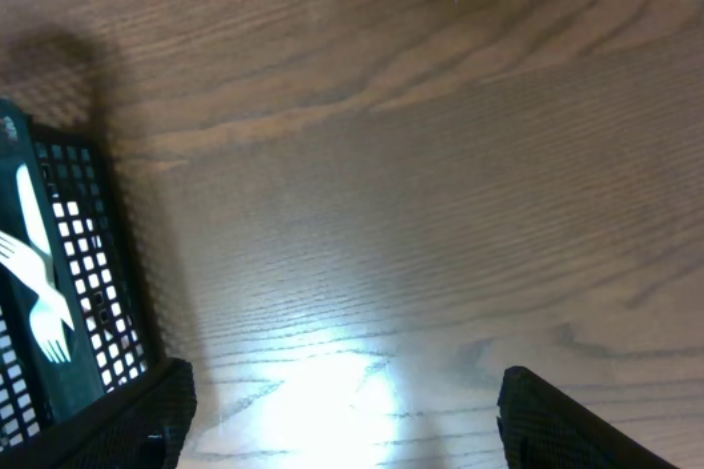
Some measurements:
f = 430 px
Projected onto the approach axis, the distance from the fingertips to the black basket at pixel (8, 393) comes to 17 centimetres.
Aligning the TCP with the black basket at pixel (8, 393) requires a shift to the left.
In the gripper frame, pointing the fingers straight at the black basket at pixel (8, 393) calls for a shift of 26 centimetres to the left and 17 centimetres down.
